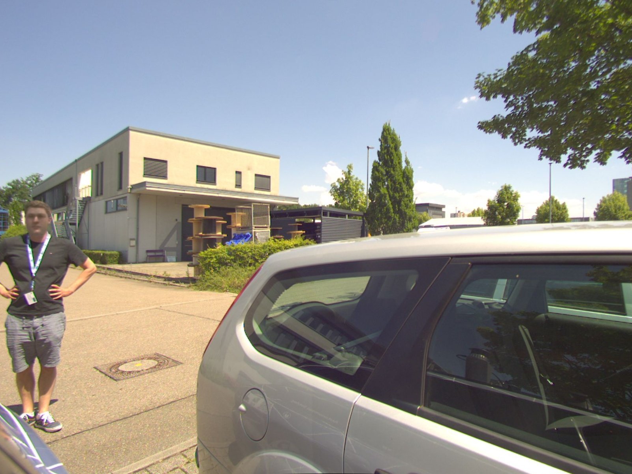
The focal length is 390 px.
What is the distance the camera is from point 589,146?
10.1 metres

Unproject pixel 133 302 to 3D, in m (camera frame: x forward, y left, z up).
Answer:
(10.49, 4.74, -1.65)

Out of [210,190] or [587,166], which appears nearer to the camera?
[587,166]

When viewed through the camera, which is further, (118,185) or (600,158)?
(118,185)

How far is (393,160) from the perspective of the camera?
1053 inches

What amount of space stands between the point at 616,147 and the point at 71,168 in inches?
1790

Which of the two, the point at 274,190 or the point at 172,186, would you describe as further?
the point at 274,190

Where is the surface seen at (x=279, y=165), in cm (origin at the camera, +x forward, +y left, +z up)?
(3572, 327, 625)

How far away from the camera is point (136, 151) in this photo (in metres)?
27.8

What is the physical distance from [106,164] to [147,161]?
565 centimetres

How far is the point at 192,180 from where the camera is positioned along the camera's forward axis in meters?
30.4

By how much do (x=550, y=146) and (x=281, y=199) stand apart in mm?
23613

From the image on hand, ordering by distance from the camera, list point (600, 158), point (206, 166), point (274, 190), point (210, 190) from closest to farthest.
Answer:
point (600, 158) → point (210, 190) → point (206, 166) → point (274, 190)

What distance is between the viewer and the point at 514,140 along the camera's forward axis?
10369mm

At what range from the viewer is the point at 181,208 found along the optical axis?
2991cm

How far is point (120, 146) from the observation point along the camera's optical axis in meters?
28.9

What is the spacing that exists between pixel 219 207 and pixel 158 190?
6.59m

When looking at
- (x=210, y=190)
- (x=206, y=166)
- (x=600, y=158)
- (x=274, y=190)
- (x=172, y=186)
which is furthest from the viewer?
(x=274, y=190)

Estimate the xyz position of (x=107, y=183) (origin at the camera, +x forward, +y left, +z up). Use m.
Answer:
(31.17, 16.02, 4.01)

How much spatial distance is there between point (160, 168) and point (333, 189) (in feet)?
48.4

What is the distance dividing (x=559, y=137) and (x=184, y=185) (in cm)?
2631

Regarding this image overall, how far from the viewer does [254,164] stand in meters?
34.0

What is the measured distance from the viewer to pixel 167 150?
29.2m
